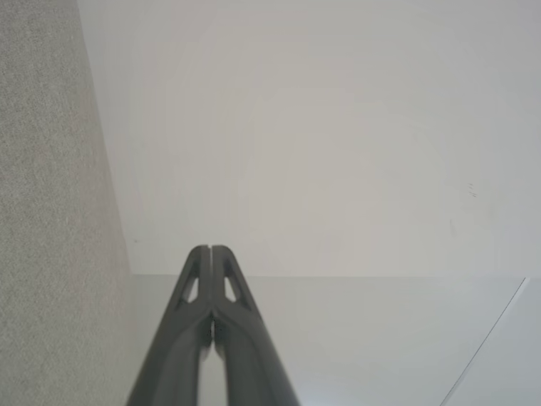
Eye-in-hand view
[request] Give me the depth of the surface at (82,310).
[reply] Its depth is about 27.9 cm.
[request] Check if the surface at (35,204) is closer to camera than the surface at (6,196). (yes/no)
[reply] No
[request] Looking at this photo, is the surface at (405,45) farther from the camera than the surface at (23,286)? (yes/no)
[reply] Yes
